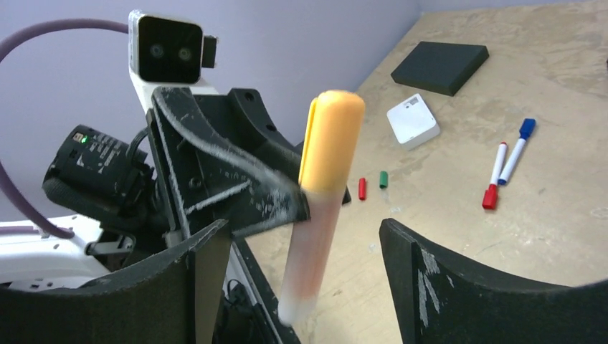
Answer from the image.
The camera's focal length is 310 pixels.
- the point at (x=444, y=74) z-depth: 22 inches
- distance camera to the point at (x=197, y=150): 7 inches
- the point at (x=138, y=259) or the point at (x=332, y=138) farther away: the point at (x=138, y=259)
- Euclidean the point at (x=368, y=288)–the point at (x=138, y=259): 12 inches
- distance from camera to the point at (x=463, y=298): 3 inches
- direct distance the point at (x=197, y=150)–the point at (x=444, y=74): 20 inches
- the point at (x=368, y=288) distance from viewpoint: 18 inches
